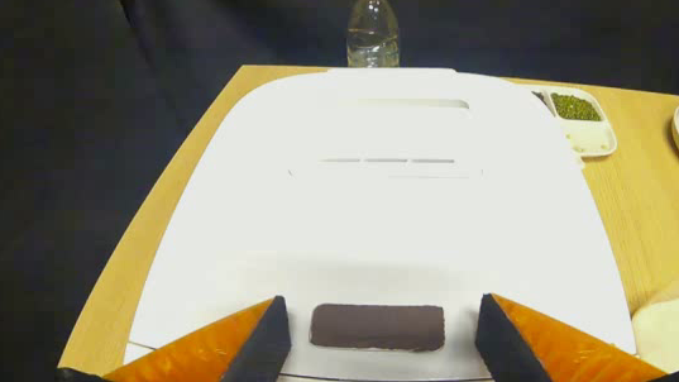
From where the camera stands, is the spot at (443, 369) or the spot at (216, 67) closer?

spot at (443, 369)

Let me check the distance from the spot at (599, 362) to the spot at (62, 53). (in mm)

801

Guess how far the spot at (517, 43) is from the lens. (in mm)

640

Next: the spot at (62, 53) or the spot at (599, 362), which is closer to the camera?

spot at (599, 362)

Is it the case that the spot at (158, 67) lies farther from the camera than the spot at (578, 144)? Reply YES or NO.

YES

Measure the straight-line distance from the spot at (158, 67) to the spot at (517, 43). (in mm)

716

